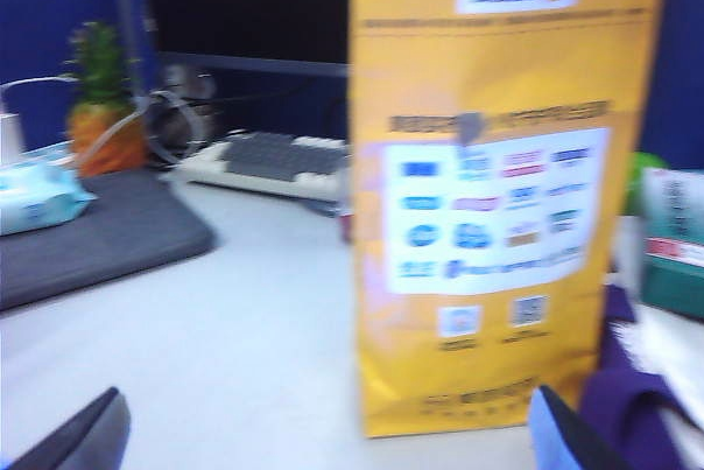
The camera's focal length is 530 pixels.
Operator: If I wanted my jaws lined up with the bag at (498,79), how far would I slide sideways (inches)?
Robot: 2.4 in to the right
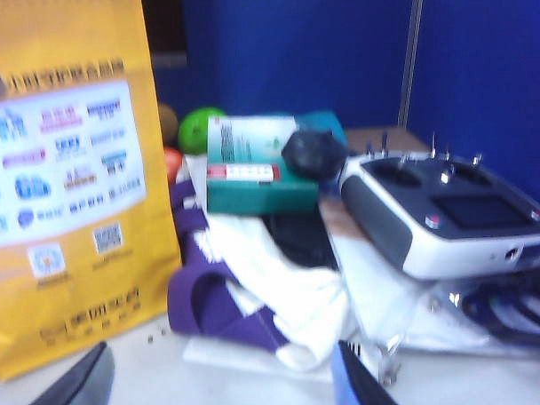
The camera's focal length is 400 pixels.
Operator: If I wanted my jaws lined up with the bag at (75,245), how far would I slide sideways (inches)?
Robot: 4.8 in to the left
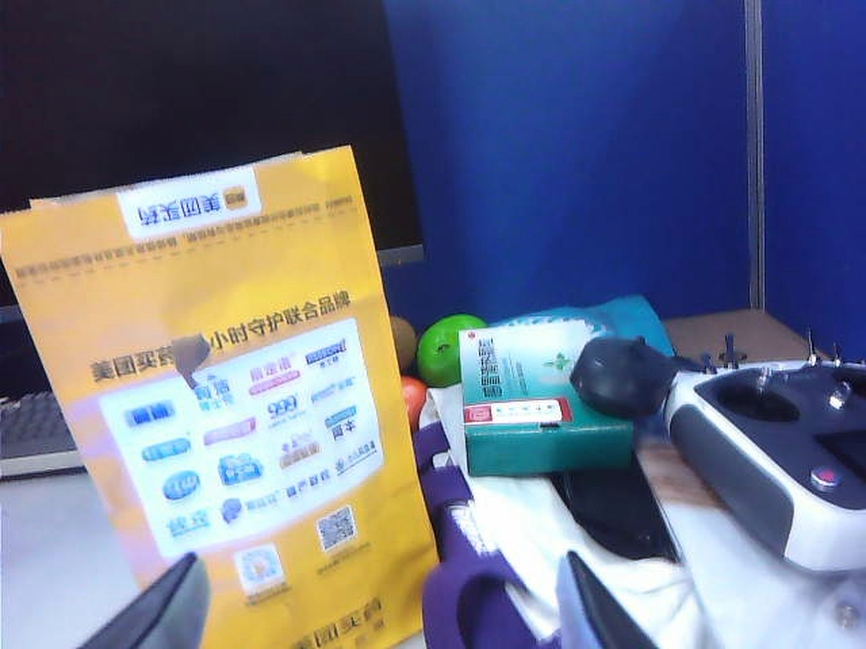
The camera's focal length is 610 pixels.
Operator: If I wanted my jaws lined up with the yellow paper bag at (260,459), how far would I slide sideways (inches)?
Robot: 3.1 in to the left
